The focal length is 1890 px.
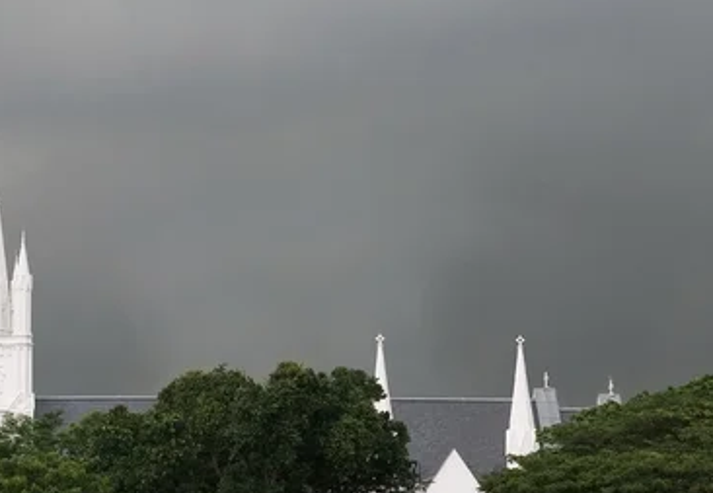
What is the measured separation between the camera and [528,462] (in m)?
55.8

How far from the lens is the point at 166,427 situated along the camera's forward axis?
2369 inches

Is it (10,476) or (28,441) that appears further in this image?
(28,441)

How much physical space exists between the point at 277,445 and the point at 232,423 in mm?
1574

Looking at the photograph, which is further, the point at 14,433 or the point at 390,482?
the point at 14,433

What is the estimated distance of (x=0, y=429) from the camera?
235 ft

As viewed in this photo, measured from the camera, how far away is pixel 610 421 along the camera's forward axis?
5626 centimetres

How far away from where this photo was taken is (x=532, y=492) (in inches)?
2118

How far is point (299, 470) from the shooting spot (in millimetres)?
59533

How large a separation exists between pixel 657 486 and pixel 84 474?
19.9 metres

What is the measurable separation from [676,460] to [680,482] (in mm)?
1037

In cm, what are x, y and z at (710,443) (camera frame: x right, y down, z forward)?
(962, 535, 5132)

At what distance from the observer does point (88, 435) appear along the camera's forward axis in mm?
66927

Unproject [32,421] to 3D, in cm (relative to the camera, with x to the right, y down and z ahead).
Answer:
(-1300, 702, 7599)

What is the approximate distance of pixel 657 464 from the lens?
50509 millimetres

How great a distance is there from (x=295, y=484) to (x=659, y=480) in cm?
1410

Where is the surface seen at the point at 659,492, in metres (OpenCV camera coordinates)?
(8.05, 6.52, 50.18)

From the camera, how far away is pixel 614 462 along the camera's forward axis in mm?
51995

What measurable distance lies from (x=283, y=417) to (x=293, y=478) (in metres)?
2.04

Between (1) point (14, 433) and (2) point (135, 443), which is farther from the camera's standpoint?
(1) point (14, 433)

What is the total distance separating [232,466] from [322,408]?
3415 millimetres
